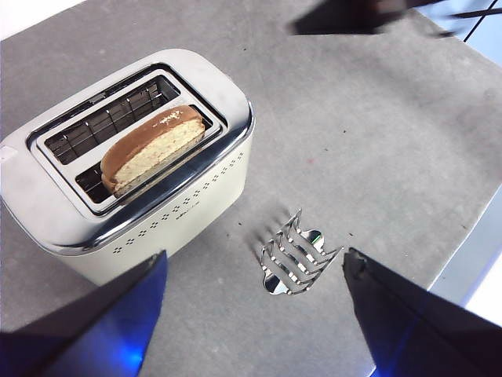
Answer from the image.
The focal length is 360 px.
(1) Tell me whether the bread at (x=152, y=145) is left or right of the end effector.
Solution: left
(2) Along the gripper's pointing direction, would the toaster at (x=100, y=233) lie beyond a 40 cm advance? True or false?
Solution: False.
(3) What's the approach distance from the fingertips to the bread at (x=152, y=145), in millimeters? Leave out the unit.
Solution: 188
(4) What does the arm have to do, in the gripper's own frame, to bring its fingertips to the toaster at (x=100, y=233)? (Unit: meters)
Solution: left: 0.138, down: 0.076, forward: 0.167
